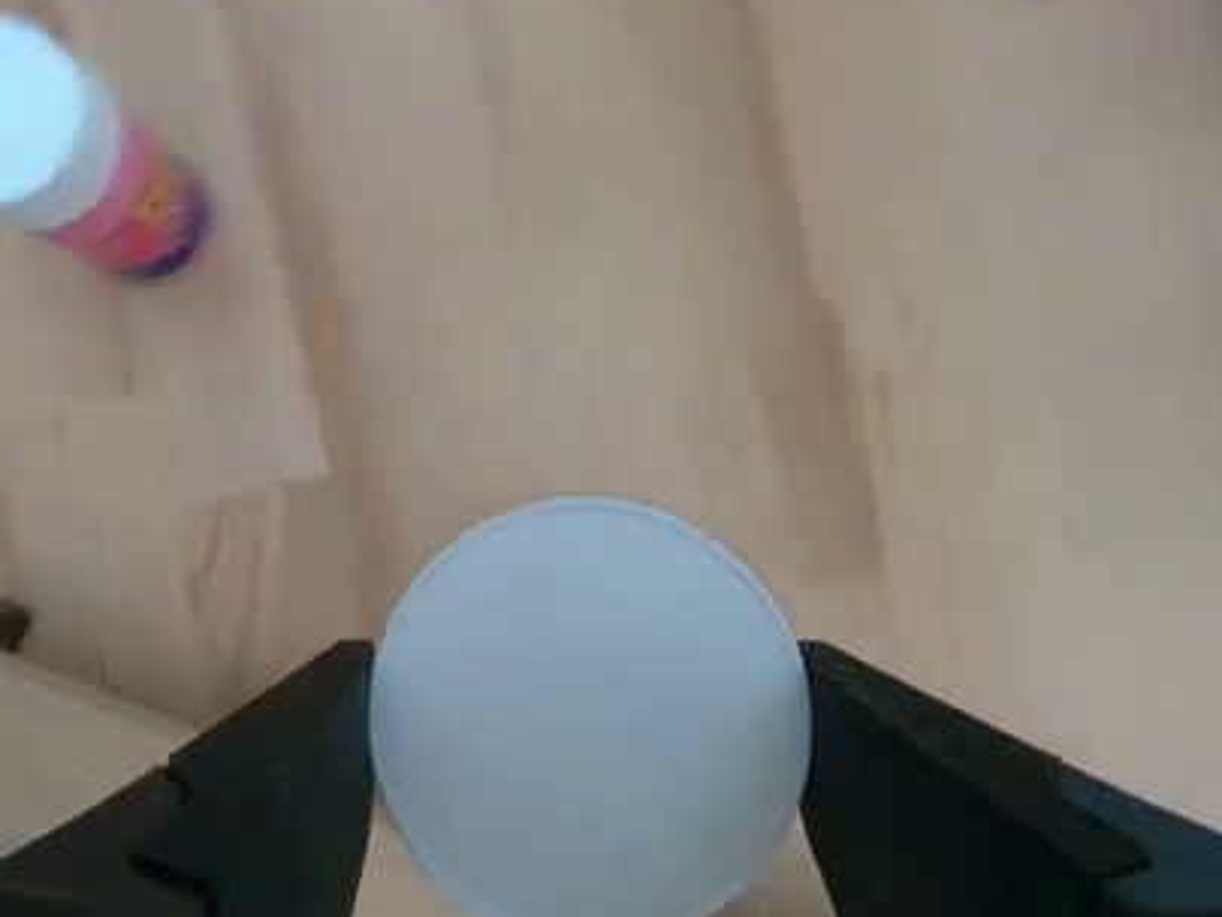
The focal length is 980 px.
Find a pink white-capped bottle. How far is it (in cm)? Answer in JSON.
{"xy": [28, 146], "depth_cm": 19.6}
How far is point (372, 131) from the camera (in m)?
0.27
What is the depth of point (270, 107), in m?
0.27
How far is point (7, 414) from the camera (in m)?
0.27
